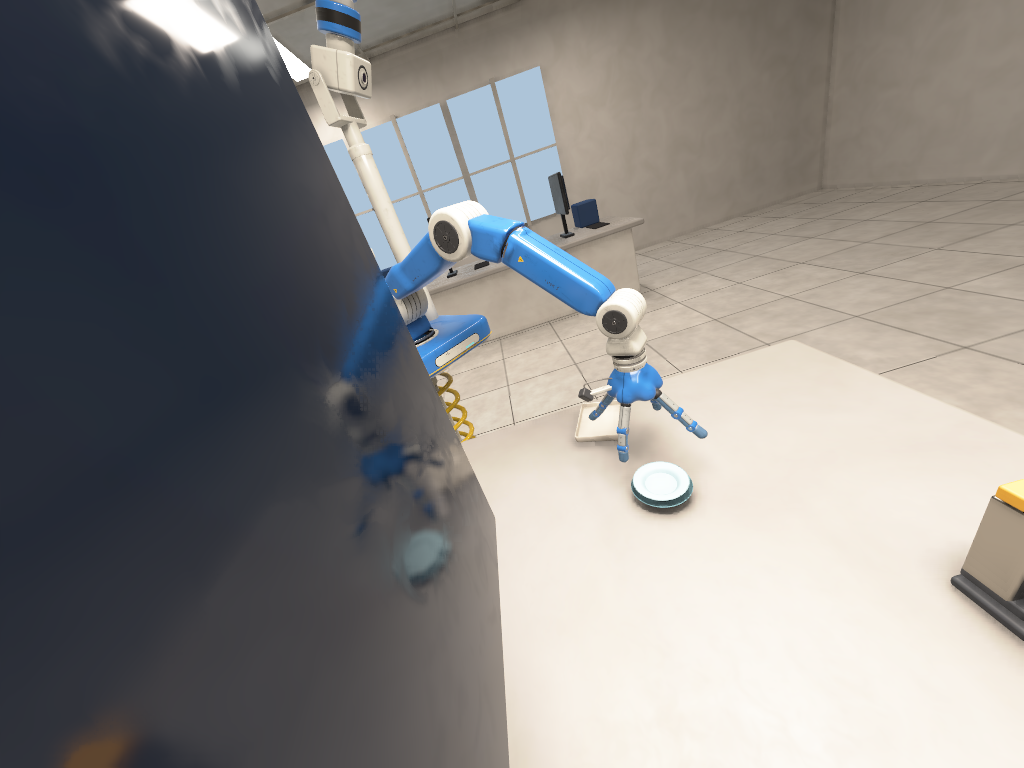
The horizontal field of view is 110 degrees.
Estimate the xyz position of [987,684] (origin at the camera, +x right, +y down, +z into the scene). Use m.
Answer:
(0.489, 0.309, 0.370)

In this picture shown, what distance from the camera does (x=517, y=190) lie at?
5.320 meters

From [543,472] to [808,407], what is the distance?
586 millimetres

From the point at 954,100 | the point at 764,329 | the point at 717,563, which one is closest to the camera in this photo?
the point at 717,563

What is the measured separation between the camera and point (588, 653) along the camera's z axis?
50.0 cm

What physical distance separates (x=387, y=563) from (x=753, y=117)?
24.032 ft

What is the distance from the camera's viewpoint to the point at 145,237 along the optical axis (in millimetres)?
79

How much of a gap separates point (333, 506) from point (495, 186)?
5938 millimetres

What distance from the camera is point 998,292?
2170 millimetres

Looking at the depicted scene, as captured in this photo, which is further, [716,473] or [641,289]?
[641,289]

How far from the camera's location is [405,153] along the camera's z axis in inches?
196.30

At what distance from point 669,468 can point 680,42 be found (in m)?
6.491

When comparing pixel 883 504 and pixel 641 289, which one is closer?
pixel 883 504

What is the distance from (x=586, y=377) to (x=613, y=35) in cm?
491.2

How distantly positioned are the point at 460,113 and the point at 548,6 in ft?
5.280

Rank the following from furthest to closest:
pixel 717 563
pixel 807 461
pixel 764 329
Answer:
1. pixel 764 329
2. pixel 807 461
3. pixel 717 563

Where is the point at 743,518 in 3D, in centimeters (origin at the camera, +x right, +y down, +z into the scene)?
(38.6, 22.4, 60.0)

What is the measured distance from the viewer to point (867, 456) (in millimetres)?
629

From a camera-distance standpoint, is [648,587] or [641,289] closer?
[648,587]

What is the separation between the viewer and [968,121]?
385.4 centimetres

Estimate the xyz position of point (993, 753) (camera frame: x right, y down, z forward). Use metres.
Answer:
(0.446, 0.343, 0.333)

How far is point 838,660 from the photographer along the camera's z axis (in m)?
0.418

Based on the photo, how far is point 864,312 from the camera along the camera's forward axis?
241.3cm
